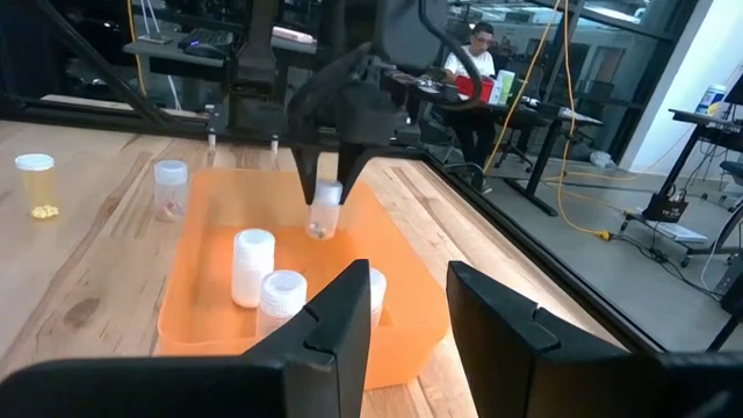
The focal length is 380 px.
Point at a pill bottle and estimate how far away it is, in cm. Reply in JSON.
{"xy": [253, 251], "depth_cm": 29.4}
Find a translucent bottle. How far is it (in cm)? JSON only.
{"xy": [171, 168], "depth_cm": 39.6}
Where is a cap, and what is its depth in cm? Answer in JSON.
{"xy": [29, 161], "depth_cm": 35.0}
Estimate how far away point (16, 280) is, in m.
0.293
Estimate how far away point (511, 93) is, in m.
2.616
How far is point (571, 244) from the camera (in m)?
2.541
